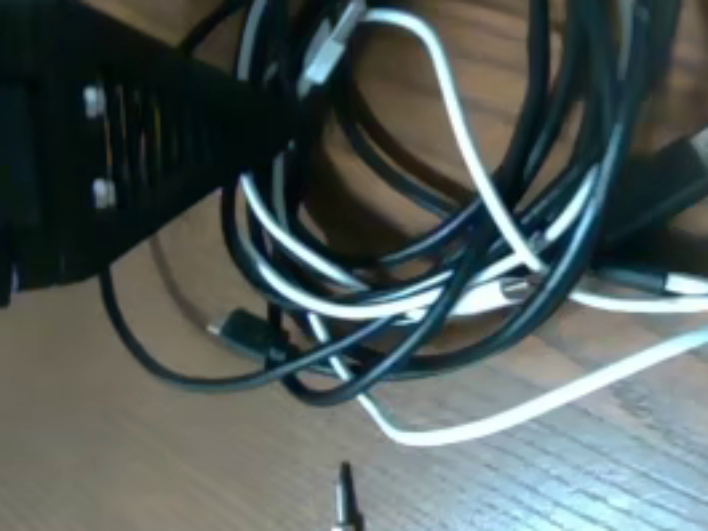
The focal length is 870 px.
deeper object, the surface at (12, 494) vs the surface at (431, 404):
the surface at (12, 494)
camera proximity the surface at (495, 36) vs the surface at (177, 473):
the surface at (495, 36)
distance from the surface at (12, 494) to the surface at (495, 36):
26 cm
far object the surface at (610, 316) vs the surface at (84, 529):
the surface at (84, 529)
